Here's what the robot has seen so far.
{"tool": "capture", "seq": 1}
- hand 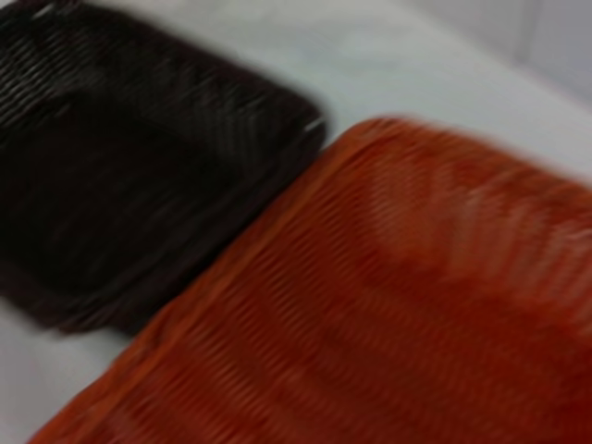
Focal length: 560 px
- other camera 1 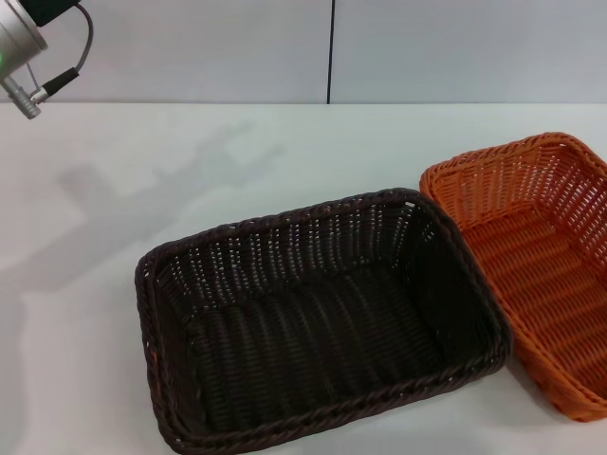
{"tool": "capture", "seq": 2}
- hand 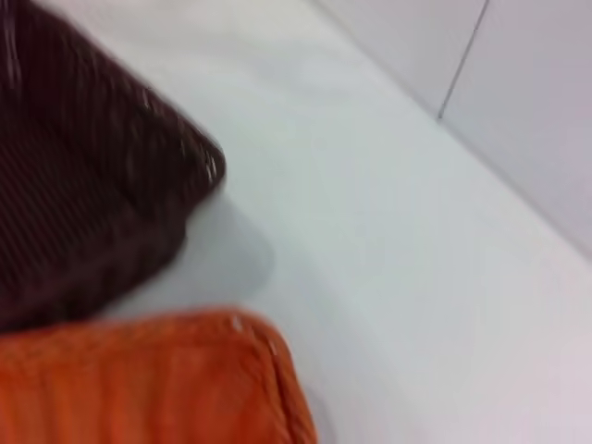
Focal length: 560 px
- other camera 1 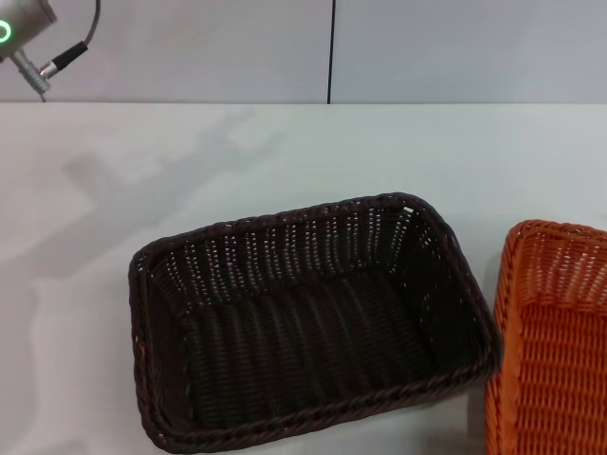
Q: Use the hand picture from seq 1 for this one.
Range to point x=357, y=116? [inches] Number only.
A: 16.8
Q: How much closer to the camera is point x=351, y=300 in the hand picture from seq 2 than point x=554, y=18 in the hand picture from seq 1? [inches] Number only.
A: 2.1
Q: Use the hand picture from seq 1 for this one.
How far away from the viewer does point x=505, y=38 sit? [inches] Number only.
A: 17.8
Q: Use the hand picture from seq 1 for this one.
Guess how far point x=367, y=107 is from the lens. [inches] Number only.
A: 17.0
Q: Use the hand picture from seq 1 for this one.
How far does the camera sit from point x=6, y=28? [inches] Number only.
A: 15.4
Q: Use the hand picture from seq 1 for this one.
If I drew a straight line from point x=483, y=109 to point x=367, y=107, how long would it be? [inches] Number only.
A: 3.4
